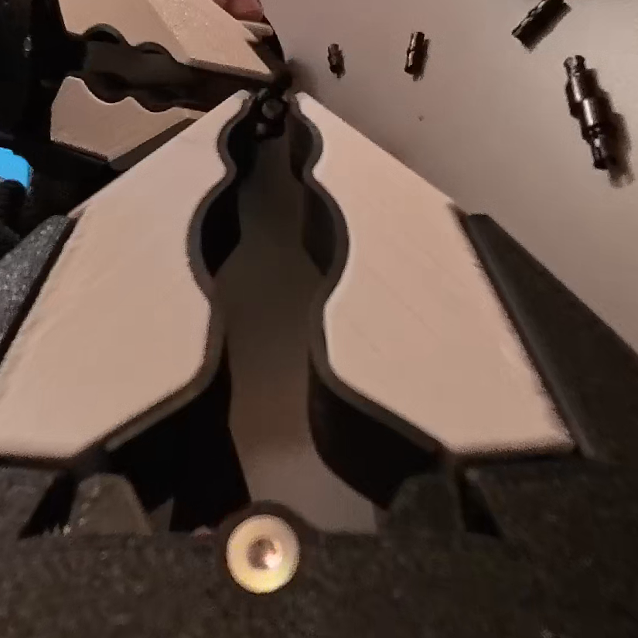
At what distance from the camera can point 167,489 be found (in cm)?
7.9

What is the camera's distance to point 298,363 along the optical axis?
21.2cm

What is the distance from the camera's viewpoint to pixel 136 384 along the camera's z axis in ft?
0.241

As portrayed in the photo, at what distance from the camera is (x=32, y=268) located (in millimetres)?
85

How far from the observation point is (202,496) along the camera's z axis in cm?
21.8

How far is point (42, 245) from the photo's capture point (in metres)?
0.088

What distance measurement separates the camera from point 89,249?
0.288 feet

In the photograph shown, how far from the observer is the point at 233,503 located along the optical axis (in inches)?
8.40

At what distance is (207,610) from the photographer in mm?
56
